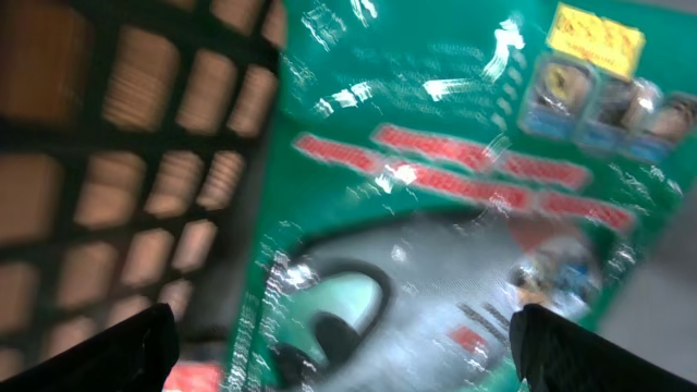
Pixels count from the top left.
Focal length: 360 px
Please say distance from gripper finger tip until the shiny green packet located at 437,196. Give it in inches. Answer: Approximately 1.8 in.
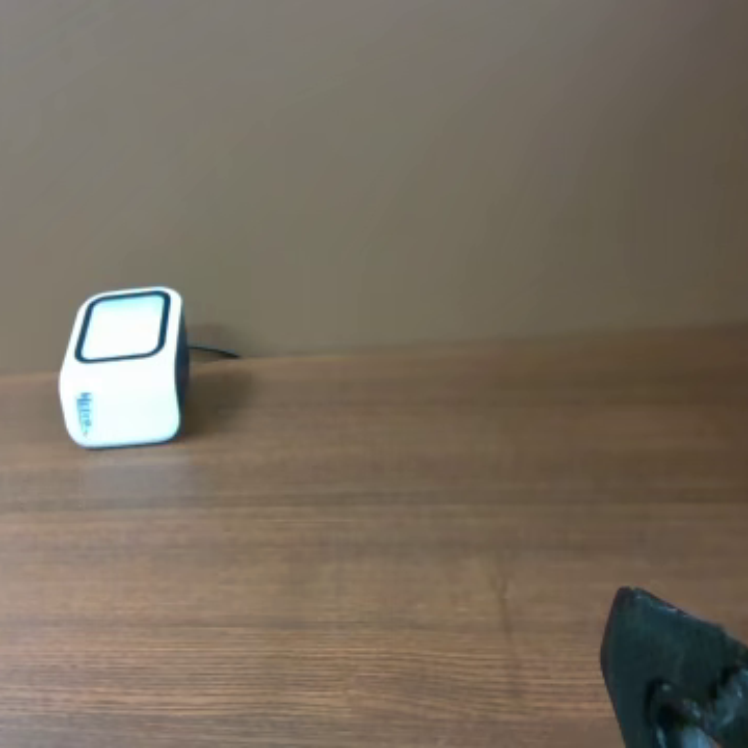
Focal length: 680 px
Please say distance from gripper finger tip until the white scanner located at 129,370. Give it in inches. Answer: Approximately 16.6 in.
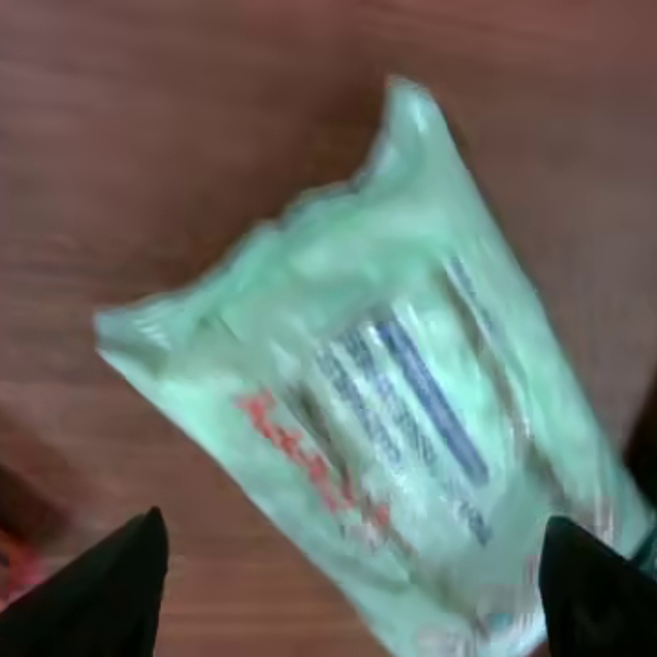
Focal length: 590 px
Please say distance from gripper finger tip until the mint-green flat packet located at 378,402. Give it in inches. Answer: Approximately 1.2 in.
